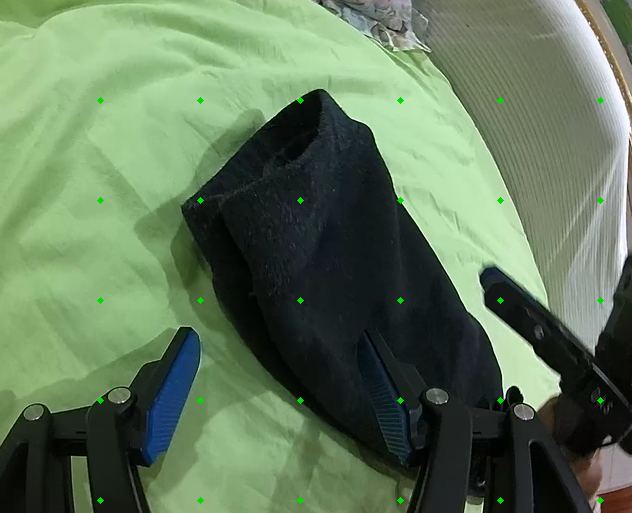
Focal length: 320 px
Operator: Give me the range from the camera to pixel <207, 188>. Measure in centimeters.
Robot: In camera coordinates, pixel <207, 188> has a depth of 14.3 cm.
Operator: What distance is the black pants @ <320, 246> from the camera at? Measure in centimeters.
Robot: In this image, the depth of the black pants @ <320, 246> is roughly 16.3 cm.
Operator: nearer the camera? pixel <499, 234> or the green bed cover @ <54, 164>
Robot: Of pixel <499, 234> and the green bed cover @ <54, 164>, the camera is closer to the green bed cover @ <54, 164>.
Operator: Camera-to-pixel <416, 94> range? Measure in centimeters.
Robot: From where the picture was taken, pixel <416, 94> is about 41.5 cm away.
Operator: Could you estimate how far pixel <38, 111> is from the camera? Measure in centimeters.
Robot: From where the picture was taken, pixel <38, 111> is about 9.2 cm away.
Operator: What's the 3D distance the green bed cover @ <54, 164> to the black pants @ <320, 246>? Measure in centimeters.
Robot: distance from the green bed cover @ <54, 164> to the black pants @ <320, 246> is roughly 13.7 cm
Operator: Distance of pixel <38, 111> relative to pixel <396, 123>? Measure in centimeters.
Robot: Taking depth into account, pixel <396, 123> and pixel <38, 111> are 34.1 cm apart.
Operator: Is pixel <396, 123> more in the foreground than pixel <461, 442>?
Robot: no
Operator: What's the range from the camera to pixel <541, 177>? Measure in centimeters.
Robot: The distance from the camera to pixel <541, 177> is 50.0 cm.
